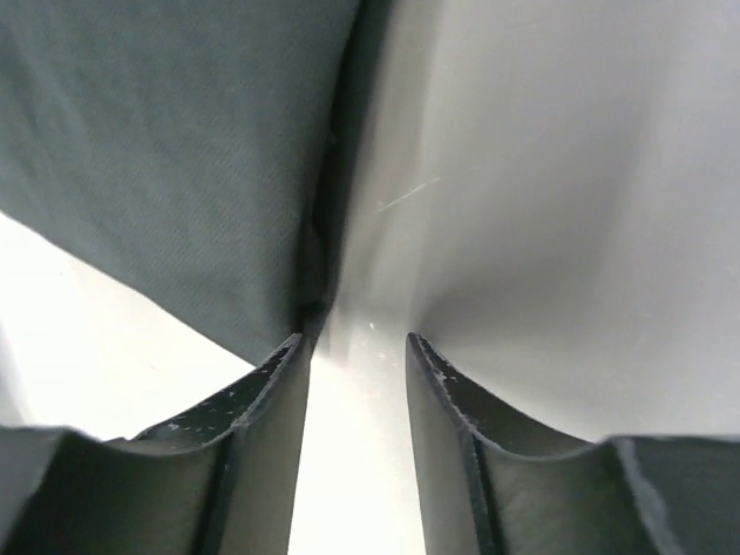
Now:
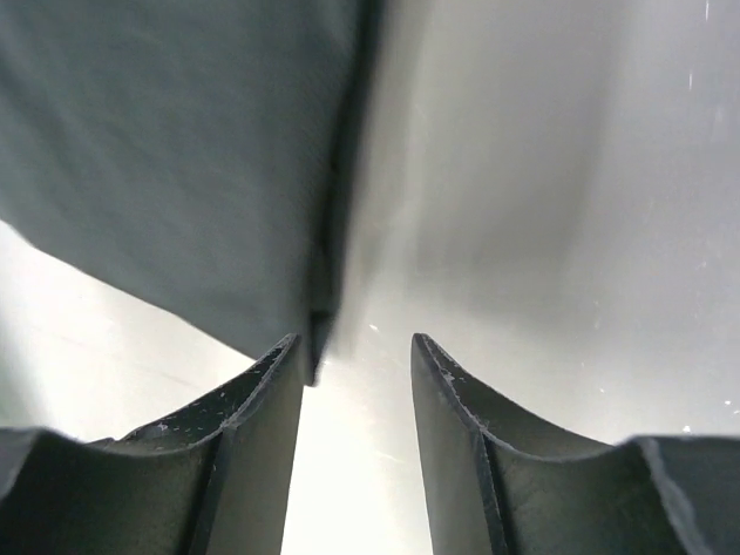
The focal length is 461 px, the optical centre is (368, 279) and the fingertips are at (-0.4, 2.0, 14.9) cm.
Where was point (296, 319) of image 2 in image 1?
[280, 308]
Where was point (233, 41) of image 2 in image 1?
out of view
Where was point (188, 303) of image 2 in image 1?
[157, 283]
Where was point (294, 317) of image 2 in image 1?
[279, 306]
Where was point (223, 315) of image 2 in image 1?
[196, 299]
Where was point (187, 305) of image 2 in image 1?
[155, 286]
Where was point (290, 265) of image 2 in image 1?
[276, 245]
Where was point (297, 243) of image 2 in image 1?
[285, 219]
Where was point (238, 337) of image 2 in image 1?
[214, 325]
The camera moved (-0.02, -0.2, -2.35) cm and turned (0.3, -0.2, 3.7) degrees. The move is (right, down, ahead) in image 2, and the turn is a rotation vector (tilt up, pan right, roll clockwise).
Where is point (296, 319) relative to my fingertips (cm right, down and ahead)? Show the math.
Match in image 1: (280, 308)
Lens distortion: small
With the camera's turn undone = (280, 308) rotated by (-0.3, 0.2, -3.7) degrees = (284, 316)
Parallax in x = 284 - 296 = -12 px
Pixels from centre = 284 - 368 = -84 px
Depth = (focal length * move right - pixels from centre * move ahead) / parallax = (461 * (-0.02) - (-84) * (-2.35)) / (-12) = (-9.22 - 197.4) / (-12) = -206.62 / (-12) = 17.2 cm
Right of the camera = (x - centre x) * depth / focal length = (296 - 368) * 17.2 / 461 = -2.7 cm
Down from the camera = (y - centre y) * depth / focal length = (319 - 279) * 17.2 / 461 = 1.5 cm
From the fingertips = (right, down, depth) - fingertips = (-2.7, 1.5, 17.2) - (-0.4, 2.0, 14.9) = (-2.3, -0.5, 2.3) cm
Between the fingers? no
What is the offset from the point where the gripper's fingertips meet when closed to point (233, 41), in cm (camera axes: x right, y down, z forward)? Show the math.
Match in image 1: out of view, so can't triangulate
Estimated depth ≈ 14.2 cm
Right of the camera = (x - centre x) * depth / focal length = (233 - 368) * 14.2 / 461 = -4.2 cm
Down from the camera = (y - centre y) * depth / focal length = (41 - 279) * 14.2 / 461 = -7.3 cm
From the fingertips = (right, down, depth) - fingertips = (-4.2, -7.3, 14.2) - (-0.4, 2.0, 14.9) = (-3.8, -9.3, -0.7) cm
Between the fingers? no
